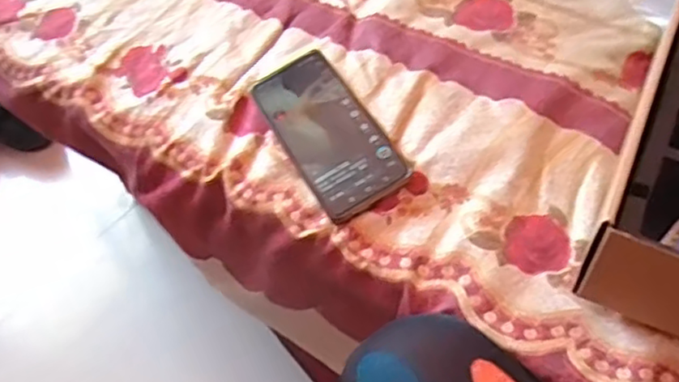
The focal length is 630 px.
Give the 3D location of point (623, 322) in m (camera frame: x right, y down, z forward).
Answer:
(0.194, 0.090, 0.429)

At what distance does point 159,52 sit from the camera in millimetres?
639

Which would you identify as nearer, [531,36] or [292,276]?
[292,276]

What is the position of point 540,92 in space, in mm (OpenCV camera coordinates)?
(172, -84, 537)

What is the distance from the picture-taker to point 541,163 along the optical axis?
19.81 inches

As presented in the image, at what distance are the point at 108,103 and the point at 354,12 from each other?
26.2cm

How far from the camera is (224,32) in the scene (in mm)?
647

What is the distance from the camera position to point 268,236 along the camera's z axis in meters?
0.524

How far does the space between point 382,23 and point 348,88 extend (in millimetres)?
102

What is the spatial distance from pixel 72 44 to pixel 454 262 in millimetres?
463

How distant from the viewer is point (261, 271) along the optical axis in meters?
0.563

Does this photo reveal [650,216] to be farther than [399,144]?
No

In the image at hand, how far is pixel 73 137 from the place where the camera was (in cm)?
64.9

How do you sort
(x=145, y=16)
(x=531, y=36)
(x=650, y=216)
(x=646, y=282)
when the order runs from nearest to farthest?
(x=646, y=282)
(x=650, y=216)
(x=531, y=36)
(x=145, y=16)

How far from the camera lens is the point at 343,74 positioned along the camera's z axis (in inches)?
22.65

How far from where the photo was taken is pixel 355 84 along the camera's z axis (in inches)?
22.27

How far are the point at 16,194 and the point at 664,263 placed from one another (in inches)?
43.15

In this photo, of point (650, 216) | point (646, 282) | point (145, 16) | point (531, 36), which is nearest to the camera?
point (646, 282)

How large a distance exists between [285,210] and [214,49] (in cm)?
21.4

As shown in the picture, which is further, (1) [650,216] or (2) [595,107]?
(2) [595,107]

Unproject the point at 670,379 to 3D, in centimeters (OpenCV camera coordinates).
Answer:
(21.7, 12.3, 41.1)

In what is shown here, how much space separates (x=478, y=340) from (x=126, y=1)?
0.522 meters

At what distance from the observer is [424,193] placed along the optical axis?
0.502 meters
